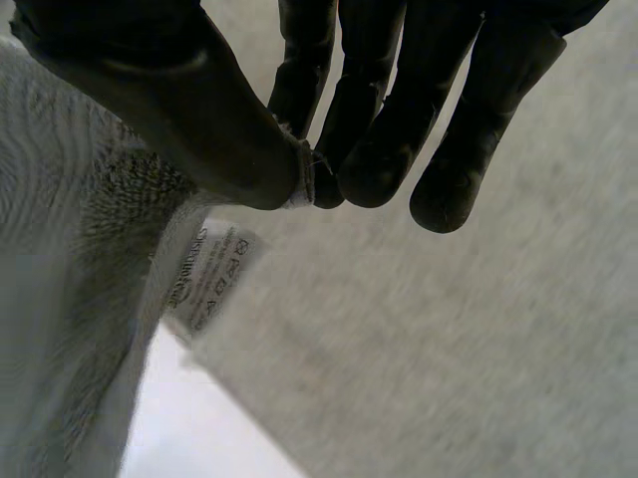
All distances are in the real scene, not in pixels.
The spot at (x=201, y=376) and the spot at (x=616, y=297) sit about 679 mm from each other.
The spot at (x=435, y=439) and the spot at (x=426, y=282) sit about 255 mm from each other.
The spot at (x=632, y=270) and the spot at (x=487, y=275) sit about 211 mm from each other.
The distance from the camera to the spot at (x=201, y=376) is 673 mm.
